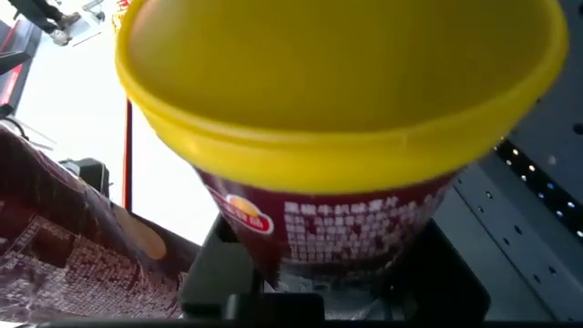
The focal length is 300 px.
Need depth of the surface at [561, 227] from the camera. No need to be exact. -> 16 cm
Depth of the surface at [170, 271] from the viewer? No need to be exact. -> 18 cm
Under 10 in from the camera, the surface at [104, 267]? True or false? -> true
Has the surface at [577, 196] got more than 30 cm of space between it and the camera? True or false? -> false
